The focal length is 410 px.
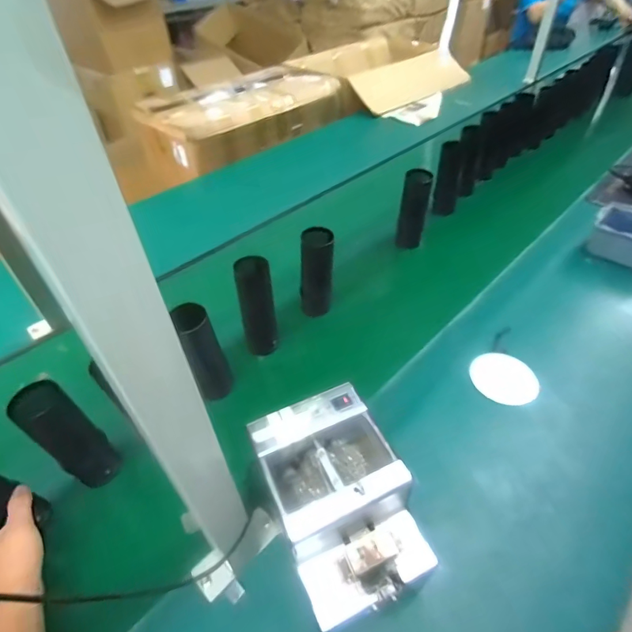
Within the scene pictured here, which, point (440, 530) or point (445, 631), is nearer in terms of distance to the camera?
point (445, 631)

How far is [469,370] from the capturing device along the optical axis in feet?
2.153

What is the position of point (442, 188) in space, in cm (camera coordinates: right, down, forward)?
(31.4, -31.7, 100.8)

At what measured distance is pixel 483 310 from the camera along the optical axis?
0.752 m

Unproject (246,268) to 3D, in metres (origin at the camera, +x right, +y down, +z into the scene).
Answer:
(-0.106, -0.073, 0.614)

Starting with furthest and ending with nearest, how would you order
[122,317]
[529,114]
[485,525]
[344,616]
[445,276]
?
[529,114] → [445,276] → [485,525] → [344,616] → [122,317]

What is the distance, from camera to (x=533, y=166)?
4.256 ft

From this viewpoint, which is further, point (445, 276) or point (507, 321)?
point (445, 276)

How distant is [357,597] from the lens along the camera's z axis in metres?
0.374

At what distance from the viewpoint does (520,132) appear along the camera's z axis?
1.242 meters

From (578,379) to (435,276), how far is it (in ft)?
1.537

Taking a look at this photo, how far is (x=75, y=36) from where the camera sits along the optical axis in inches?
82.95

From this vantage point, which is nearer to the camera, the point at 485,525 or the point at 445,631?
the point at 445,631

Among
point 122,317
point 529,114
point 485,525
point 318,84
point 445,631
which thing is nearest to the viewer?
point 122,317

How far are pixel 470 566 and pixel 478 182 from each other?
953 millimetres

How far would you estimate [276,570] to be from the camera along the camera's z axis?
0.458 m

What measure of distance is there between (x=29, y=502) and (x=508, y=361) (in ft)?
2.207

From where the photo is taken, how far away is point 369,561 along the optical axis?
36.9 cm

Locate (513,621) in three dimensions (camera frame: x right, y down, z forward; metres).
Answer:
(0.209, 0.323, 0.441)

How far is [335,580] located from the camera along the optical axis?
1.248ft

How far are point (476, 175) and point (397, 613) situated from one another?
1.022 meters

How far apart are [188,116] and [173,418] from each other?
1.363m

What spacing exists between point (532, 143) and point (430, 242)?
1.929 ft
